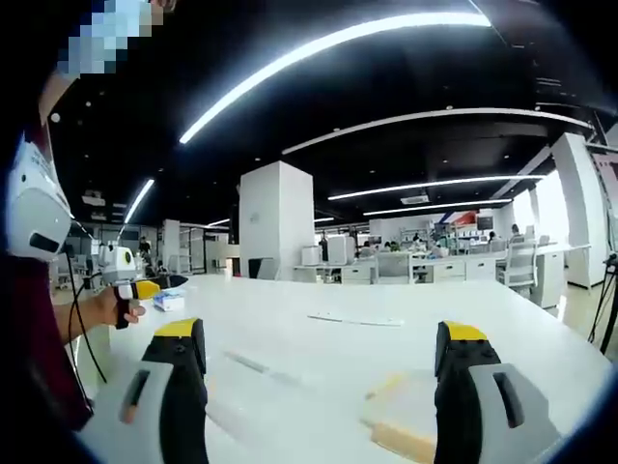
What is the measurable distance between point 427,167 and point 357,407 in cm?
484.6

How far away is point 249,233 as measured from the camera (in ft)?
12.002

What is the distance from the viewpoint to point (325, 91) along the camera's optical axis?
2100mm

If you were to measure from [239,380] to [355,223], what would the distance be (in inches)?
215.91

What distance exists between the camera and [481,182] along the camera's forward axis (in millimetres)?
4277

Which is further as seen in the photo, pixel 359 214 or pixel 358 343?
pixel 359 214

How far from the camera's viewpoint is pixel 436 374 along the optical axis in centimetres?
7.2

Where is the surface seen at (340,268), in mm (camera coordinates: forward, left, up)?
(2730, -260, -440)

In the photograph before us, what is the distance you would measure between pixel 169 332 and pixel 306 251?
318.0 cm

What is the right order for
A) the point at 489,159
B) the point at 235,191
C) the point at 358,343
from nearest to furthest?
the point at 358,343, the point at 489,159, the point at 235,191

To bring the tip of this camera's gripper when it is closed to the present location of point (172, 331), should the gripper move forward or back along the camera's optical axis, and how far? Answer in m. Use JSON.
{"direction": "back", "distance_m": 0.054}

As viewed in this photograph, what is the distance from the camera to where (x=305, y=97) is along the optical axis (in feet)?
7.170

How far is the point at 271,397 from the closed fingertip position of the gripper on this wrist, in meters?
0.224

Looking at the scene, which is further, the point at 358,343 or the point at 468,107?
the point at 468,107

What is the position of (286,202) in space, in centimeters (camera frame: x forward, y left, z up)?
(354.2, 61.5, 58.5)

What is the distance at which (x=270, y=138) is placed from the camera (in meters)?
3.022

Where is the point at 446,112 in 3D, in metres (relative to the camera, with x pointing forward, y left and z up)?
(2.029, -1.717, 1.686)

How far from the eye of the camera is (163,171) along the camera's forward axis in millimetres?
3259

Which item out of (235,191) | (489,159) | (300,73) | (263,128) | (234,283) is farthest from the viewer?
(235,191)

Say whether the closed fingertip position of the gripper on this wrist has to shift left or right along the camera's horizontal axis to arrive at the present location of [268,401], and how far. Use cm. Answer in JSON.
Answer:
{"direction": "left", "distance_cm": 8.6}

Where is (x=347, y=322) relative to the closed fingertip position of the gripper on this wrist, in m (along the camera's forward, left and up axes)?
(0.439, -0.066, -0.203)

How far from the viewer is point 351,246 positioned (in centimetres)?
295.6

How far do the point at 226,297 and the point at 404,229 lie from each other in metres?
5.613

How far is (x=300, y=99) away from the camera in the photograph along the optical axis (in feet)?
7.282

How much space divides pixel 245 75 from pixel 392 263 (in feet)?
9.106

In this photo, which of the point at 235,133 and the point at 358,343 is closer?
the point at 358,343

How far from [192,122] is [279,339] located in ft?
10.223
